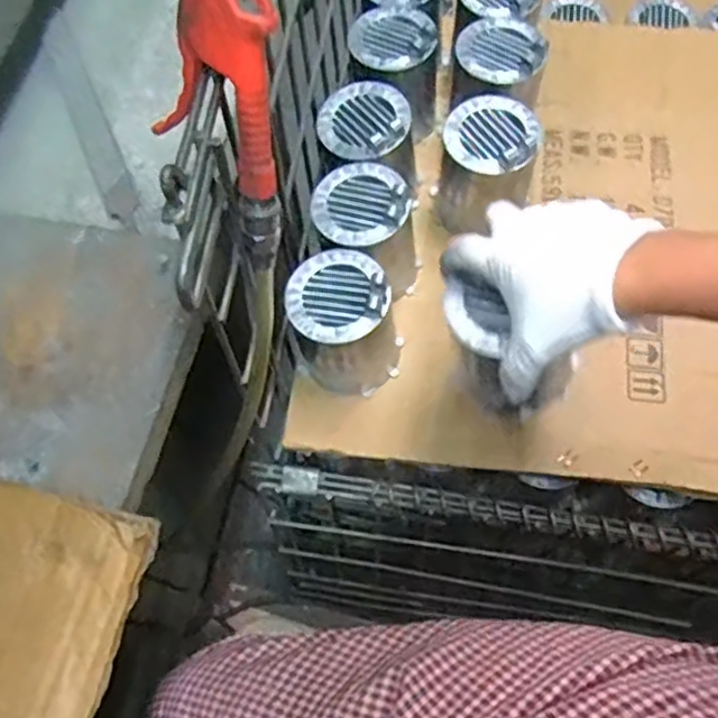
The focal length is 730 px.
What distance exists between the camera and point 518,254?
0.45 meters

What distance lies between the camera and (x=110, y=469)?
0.40 metres

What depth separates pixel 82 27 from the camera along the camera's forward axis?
2.093ft

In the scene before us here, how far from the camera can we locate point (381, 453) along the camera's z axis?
2.169ft

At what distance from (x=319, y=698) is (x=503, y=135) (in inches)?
19.17

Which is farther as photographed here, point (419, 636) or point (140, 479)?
point (419, 636)

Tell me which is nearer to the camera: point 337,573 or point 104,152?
point 104,152

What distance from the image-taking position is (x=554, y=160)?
770 mm

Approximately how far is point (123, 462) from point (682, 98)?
2.393 feet

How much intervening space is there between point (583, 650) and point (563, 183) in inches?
18.91

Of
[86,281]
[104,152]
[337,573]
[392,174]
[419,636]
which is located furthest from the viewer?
[337,573]

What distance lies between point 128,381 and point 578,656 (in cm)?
32.2

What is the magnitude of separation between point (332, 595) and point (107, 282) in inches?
26.86

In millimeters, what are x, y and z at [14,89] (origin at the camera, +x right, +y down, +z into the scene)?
(-288, -225, 606)

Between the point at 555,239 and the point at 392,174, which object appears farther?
the point at 392,174

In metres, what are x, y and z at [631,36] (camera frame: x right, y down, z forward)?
(0.321, -0.381, 0.857)

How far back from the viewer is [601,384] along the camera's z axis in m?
0.66

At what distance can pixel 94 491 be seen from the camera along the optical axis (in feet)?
1.29

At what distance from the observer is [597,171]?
2.513ft

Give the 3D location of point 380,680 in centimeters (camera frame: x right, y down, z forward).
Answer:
(1.4, 20.6, 46.6)

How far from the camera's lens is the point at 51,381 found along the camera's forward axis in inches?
16.51

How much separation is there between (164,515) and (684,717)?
60.6 centimetres

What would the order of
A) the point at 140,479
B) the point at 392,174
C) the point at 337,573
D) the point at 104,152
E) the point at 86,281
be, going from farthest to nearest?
the point at 337,573
the point at 392,174
the point at 104,152
the point at 86,281
the point at 140,479
